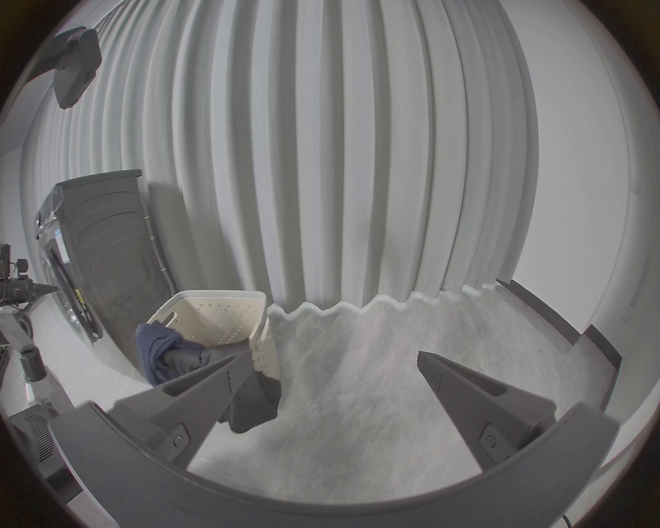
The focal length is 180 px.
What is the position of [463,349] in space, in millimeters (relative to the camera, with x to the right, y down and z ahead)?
(630, 402, 677)

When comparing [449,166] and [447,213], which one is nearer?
[449,166]

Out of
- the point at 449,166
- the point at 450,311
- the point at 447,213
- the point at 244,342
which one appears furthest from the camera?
the point at 450,311

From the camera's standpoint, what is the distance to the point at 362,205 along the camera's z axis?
757 mm

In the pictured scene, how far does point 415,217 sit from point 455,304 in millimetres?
644

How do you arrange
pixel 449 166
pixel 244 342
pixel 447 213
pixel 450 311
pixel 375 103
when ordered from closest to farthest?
pixel 244 342 → pixel 375 103 → pixel 449 166 → pixel 447 213 → pixel 450 311

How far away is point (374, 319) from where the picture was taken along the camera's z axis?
919 millimetres

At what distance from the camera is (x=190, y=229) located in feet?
2.289

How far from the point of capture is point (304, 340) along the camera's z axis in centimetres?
80.5

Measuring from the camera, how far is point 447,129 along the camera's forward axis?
0.626 metres

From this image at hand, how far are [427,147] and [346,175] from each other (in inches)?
14.97

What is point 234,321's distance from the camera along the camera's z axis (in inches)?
23.59

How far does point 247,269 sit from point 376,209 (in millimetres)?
670

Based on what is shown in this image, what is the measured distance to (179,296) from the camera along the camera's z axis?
525 millimetres

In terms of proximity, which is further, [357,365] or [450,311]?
[450,311]

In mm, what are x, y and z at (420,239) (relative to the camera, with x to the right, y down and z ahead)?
(454, -122, 839)

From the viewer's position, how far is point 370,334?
0.828 metres

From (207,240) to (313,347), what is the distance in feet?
2.341

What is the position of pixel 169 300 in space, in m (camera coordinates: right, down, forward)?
(-0.560, 0.128, 0.489)

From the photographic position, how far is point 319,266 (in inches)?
33.82

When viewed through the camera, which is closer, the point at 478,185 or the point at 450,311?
the point at 478,185

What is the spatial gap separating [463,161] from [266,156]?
2.939 ft

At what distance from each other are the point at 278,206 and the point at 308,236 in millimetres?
198
